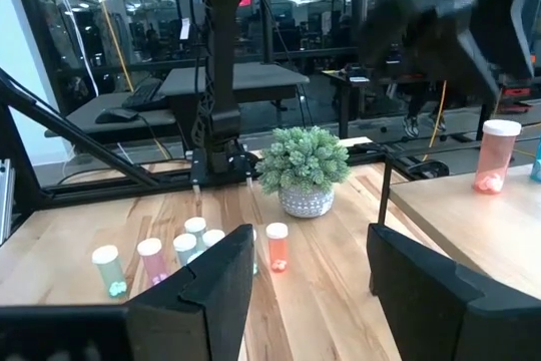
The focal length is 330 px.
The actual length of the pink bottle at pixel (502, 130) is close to 6.5 cm.
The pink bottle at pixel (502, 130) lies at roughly 26.7 cm from the camera.
